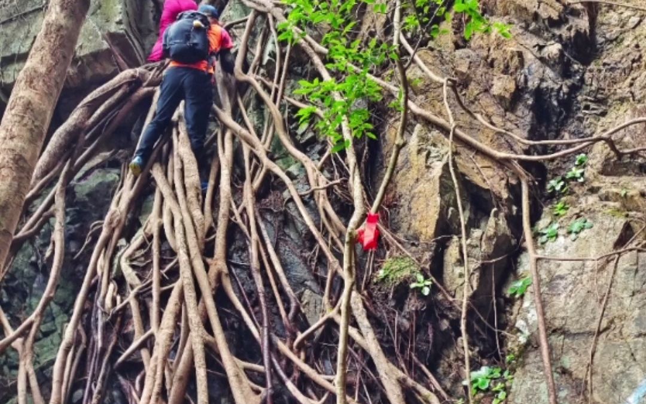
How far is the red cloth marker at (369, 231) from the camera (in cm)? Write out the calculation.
Edge pixels: (371, 212), (366, 250)
Real size parallel to the image plane ≈ 17.6 cm
Apparent size = sqrt((371 - 366)^2 + (250 - 212)^2) = 38 px
Focal length ≈ 640 px
Depth = focal length * real size / apparent size = 640 * 17.6 / 38 = 296.4 cm
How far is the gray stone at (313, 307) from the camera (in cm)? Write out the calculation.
Edge pixels: (309, 288), (311, 325)
Real size parallel to the image plane ≈ 21.8 cm
Apparent size = sqrt((311 - 309)^2 + (325 - 288)^2) = 37 px
Depth = focal length * real size / apparent size = 640 * 21.8 / 37 = 377.1 cm
